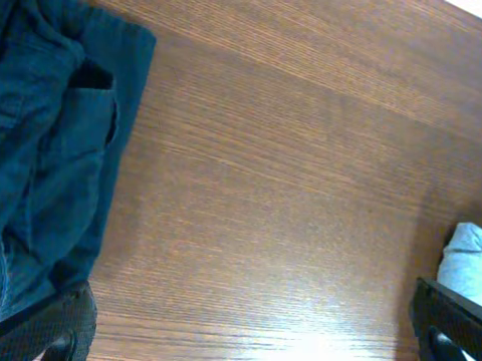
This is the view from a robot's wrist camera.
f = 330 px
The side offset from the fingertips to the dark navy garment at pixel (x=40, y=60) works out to 0.12 meters left.
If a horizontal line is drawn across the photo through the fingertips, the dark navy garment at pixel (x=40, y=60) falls above it.
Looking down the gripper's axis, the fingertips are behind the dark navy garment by 0.12 meters.
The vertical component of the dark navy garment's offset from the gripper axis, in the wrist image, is 0.05 meters up.
